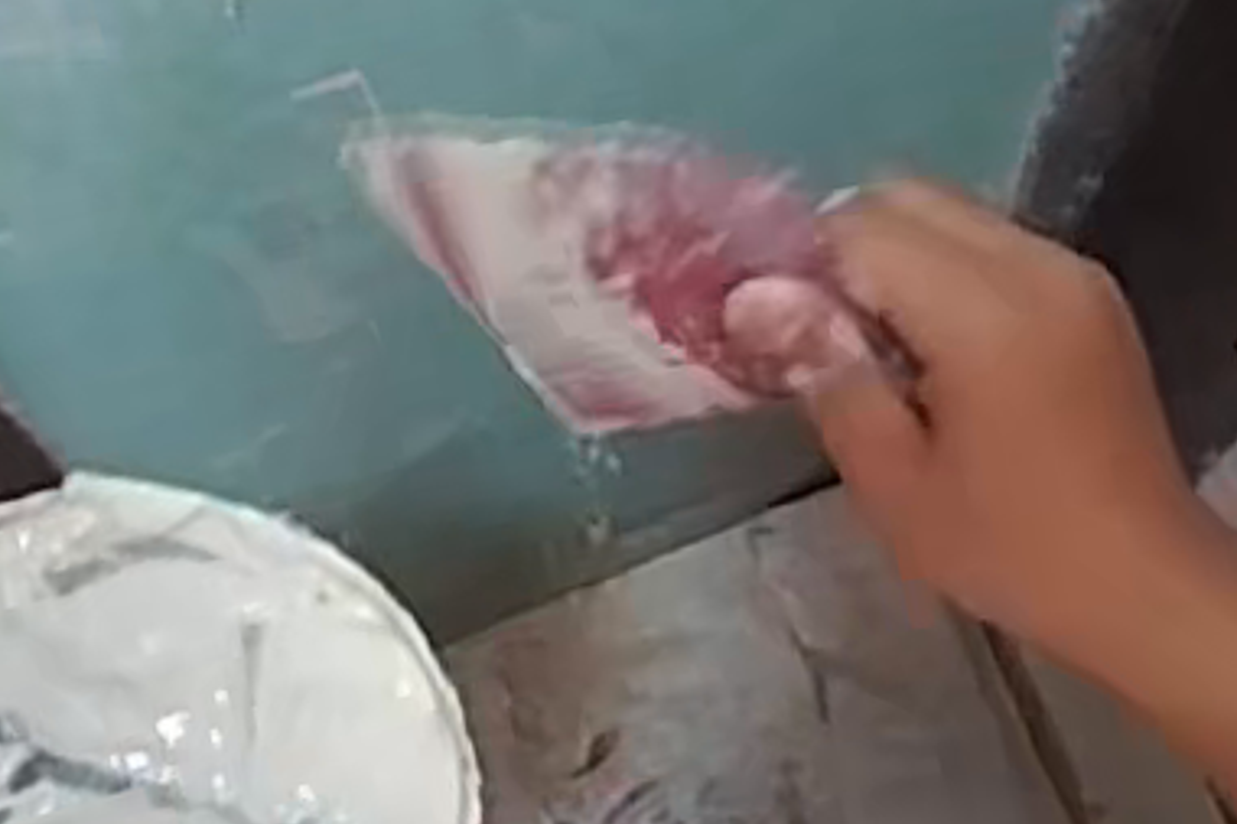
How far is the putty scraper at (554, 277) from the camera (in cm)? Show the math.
Opposite edges: (353, 177), (817, 205)
Physical size ≈ 11.5 cm
Size in pixels = √((817 − 353)² + (205 − 177)²) = 465 px
Focal length ≈ 1900 px
Distance from the camera = focal length × physical size / size in pixels = 1900 × 11.5 / 465 = 47.0 cm
